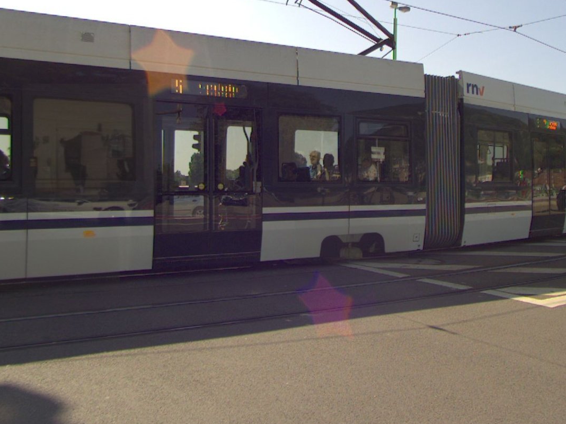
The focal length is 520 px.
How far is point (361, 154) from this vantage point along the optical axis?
30.3ft

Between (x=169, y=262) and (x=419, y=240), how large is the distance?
490 cm

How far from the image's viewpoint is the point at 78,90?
6.96 m

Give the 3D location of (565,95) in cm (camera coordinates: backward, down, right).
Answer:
(-1346, -288, 724)

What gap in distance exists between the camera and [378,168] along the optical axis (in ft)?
32.2

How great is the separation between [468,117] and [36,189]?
825 centimetres

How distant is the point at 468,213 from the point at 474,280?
366 centimetres

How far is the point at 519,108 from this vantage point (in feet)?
39.1

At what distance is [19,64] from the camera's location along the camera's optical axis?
654 cm

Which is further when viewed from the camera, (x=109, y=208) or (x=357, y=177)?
(x=357, y=177)

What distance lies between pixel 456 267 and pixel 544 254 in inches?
97.8

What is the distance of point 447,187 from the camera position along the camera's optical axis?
34.6ft

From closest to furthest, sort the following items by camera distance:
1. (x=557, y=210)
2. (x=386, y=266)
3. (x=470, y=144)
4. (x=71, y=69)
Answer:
1. (x=71, y=69)
2. (x=386, y=266)
3. (x=470, y=144)
4. (x=557, y=210)

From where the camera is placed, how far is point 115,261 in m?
7.30

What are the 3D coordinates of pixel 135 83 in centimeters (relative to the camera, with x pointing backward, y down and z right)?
(-725, -175, -210)

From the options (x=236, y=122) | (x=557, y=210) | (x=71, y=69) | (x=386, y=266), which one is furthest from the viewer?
(x=557, y=210)

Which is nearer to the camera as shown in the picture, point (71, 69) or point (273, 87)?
point (71, 69)

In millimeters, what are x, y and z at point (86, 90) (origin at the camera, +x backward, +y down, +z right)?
(-6937, -1590, -2683)

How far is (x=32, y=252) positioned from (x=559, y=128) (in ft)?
40.2

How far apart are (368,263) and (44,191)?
5.13 m

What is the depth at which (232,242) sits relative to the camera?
815 centimetres

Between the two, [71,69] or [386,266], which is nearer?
[71,69]

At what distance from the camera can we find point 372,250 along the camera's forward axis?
10.4 meters
